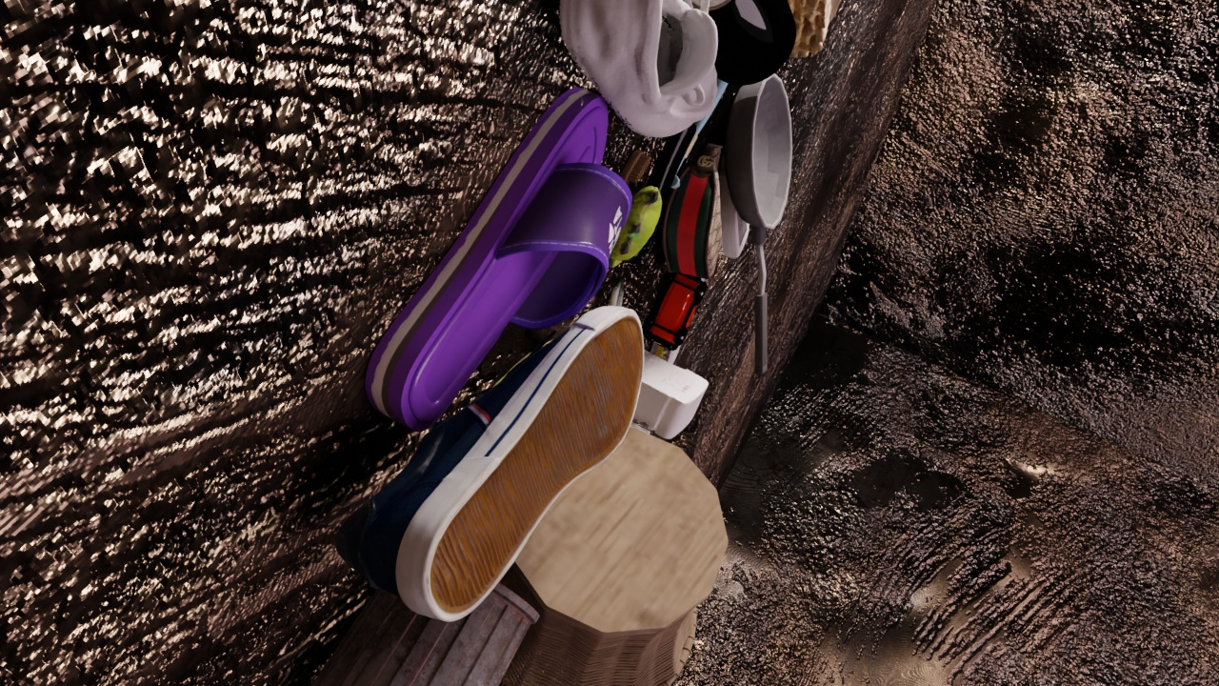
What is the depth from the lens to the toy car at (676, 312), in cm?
108.1
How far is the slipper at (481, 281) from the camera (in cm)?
58.8
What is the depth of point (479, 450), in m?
0.55
